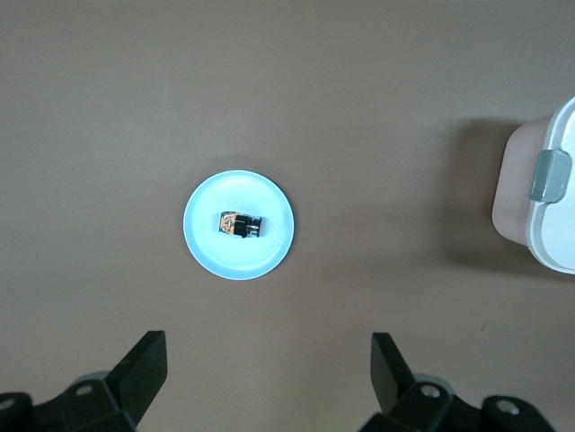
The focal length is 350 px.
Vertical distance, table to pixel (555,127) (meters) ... 0.150
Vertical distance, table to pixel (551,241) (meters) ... 0.156
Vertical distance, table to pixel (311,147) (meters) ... 0.000
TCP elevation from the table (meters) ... 0.442
